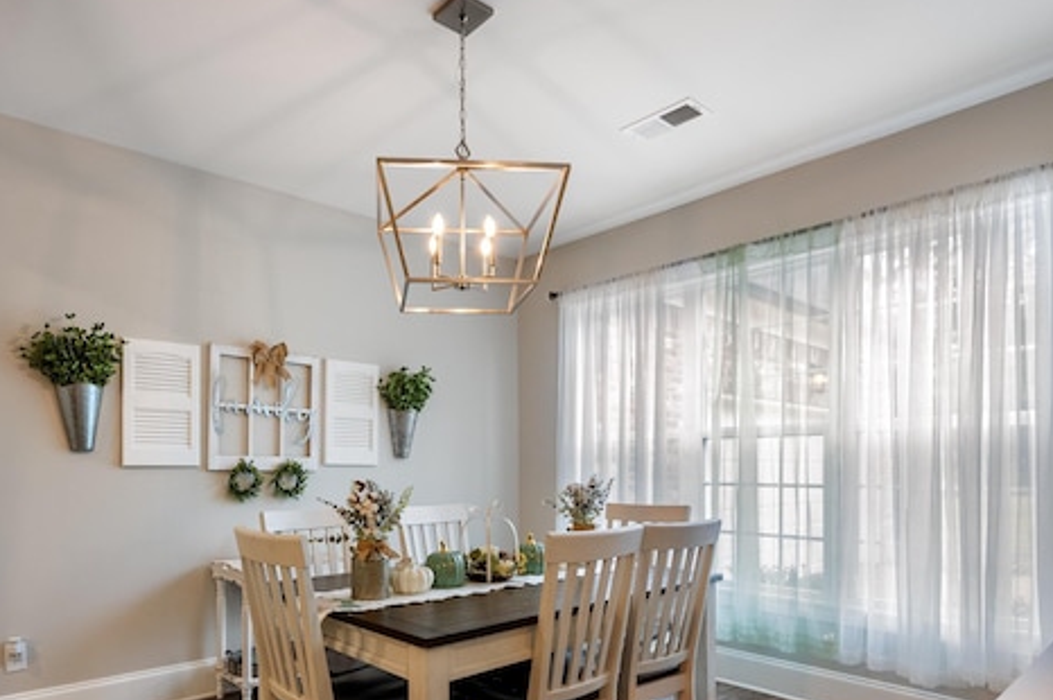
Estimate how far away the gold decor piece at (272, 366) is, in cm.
380.1
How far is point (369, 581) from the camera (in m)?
2.244
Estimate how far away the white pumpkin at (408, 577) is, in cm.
232.8
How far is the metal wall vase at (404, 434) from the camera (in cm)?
435.2
